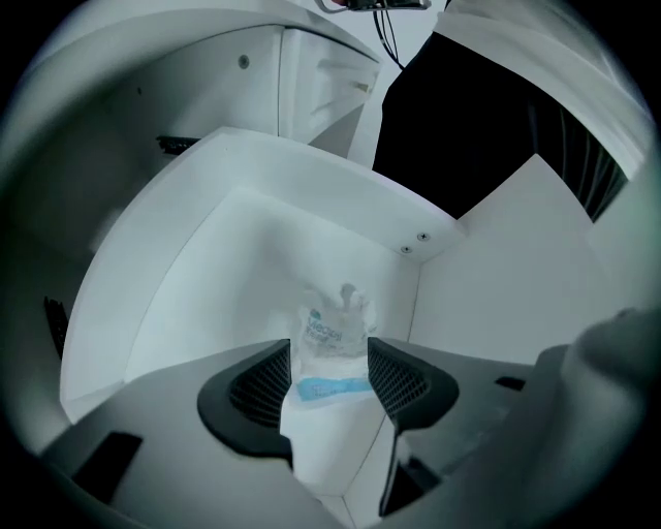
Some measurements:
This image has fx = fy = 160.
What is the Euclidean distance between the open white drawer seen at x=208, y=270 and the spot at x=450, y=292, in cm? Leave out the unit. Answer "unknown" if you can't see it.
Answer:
25.6
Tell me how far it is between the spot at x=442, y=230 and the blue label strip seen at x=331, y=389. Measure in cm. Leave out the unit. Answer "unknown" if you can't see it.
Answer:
19.3
